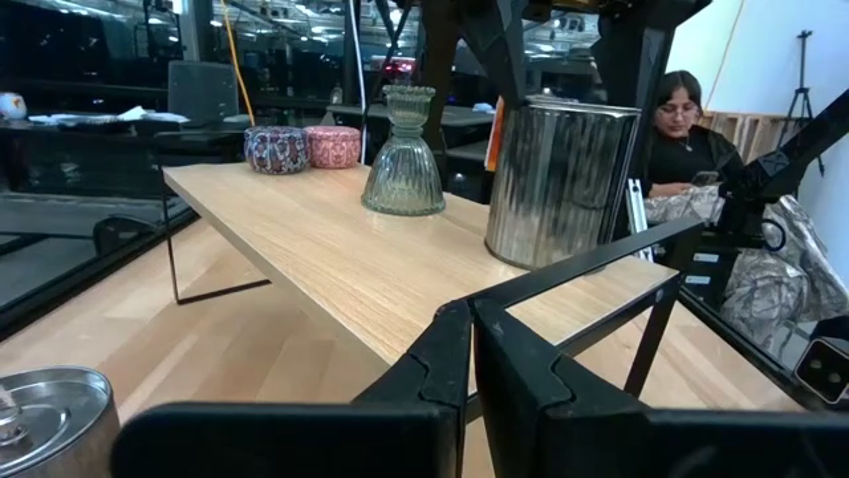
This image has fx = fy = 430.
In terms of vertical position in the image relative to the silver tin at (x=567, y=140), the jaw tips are further down.
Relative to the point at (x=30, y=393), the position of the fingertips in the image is higher.
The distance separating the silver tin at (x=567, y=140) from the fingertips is 14.0 cm.
